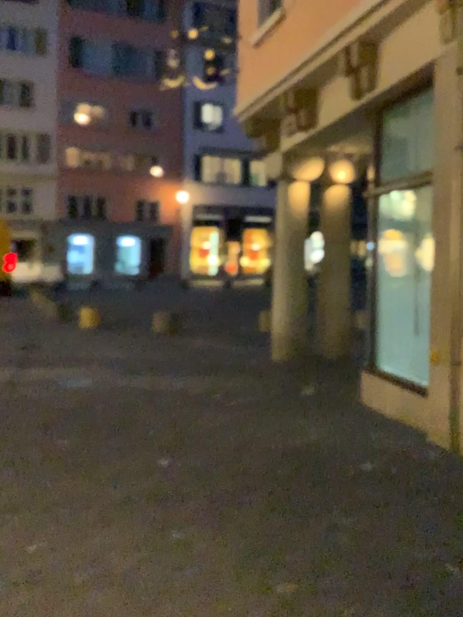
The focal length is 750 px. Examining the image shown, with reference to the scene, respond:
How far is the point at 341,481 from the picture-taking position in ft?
15.0

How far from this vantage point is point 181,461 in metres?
5.10

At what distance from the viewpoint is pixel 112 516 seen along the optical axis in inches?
158

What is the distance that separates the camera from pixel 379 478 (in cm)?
461

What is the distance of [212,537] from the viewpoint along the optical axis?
3690mm

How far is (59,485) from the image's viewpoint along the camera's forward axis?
459cm

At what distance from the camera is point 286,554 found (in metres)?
3.45

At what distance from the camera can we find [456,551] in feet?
11.2
